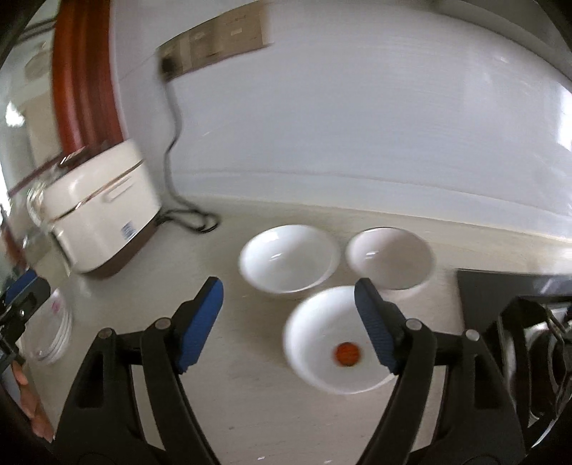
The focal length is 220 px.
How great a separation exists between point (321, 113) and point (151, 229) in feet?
1.275

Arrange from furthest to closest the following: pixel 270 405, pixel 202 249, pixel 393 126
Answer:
1. pixel 202 249
2. pixel 393 126
3. pixel 270 405

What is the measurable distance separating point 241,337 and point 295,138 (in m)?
0.288

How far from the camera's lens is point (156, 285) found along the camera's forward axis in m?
0.288

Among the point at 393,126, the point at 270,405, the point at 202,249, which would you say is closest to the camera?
the point at 270,405

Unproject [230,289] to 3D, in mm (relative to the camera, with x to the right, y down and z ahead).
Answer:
(-82, 82, 281)

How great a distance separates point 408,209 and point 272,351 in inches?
11.87

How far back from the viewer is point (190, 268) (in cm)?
31.6

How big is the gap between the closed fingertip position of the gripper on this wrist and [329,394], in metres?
0.130

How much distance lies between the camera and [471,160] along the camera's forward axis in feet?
0.804

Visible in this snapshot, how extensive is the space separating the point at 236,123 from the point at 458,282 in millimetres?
426

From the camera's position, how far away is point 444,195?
11.69 inches

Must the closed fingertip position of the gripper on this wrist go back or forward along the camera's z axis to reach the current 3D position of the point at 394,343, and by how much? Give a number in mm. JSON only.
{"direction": "back", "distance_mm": 67}

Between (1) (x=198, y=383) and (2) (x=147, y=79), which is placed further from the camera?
(2) (x=147, y=79)

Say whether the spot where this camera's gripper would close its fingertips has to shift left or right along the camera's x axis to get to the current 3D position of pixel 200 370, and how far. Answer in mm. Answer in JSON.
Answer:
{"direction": "left", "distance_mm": 99}

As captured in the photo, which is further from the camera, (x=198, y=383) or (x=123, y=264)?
(x=123, y=264)

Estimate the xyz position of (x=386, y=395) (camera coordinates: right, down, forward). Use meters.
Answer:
(0.091, 0.160, 0.152)

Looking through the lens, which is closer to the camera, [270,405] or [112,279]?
[270,405]

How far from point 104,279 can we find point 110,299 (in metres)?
0.067

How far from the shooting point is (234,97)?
304 millimetres

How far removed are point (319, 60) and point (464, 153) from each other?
25.4 cm

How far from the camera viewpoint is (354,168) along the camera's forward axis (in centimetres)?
32.6

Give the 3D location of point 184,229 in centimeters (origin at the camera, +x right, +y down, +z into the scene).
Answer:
(-21.3, 0.1, 40.4)

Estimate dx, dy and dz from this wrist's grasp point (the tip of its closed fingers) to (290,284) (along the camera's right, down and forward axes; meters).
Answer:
(-0.002, 0.036, 0.150)

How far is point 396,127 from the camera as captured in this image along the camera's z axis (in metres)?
0.264

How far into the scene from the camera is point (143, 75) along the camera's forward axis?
29.4cm

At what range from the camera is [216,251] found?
346 mm
